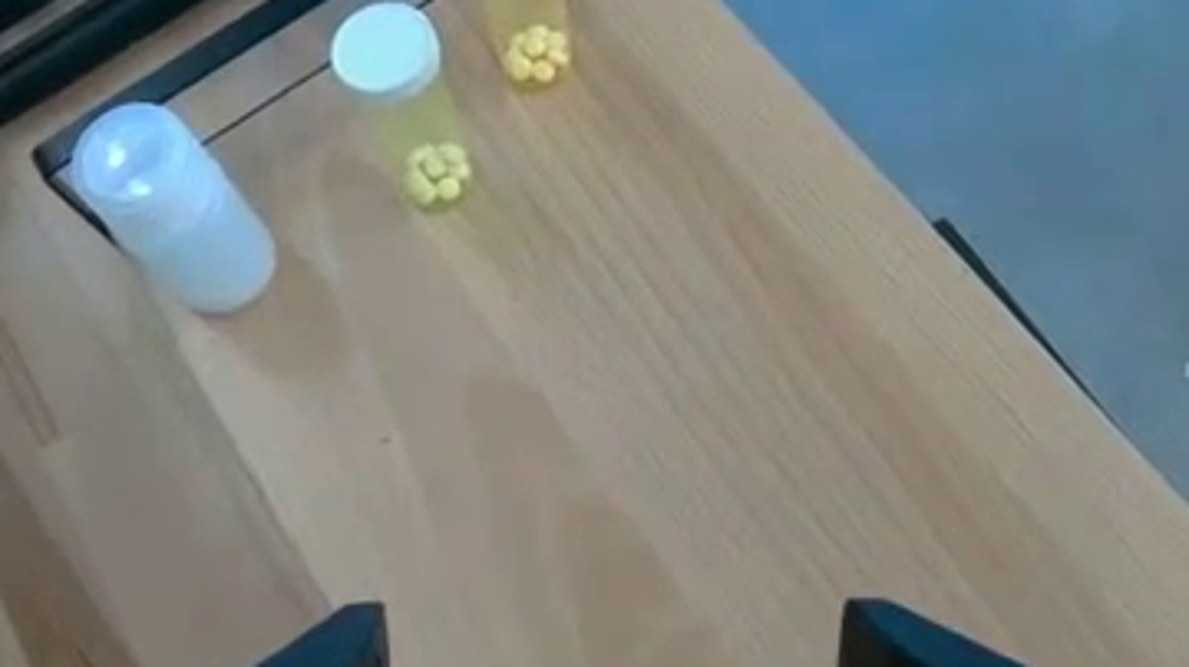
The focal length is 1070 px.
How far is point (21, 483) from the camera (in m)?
0.479
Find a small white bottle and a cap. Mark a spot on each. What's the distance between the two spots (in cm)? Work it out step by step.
Small white bottle: at (160, 193), depth ~ 26.9 cm
Cap: at (388, 47), depth ~ 26.1 cm
Gap in the image plane ~ 6.8 cm
Depth gap = 26.9 - 26.1 = 0.8 cm
Total distance = sqrt(gap in the image plane**2 + depth gap**2) = sqrt(6.8**2 + 0.8**2) = 6.8 cm
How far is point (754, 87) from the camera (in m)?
0.316
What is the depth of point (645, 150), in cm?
31.4
